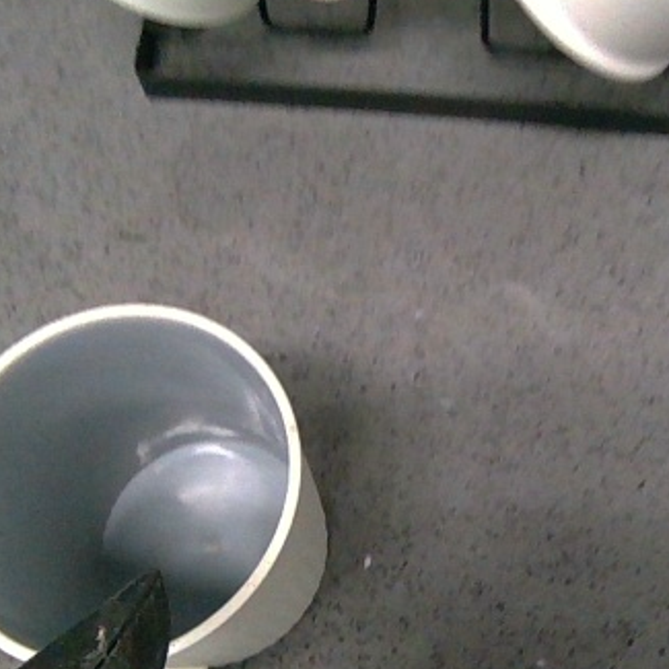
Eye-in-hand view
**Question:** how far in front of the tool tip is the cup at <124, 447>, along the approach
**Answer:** 14.1 cm

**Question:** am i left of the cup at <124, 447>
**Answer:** no

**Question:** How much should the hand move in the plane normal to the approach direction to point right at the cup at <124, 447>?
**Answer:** 10.3 cm to the left, 7.0 cm down

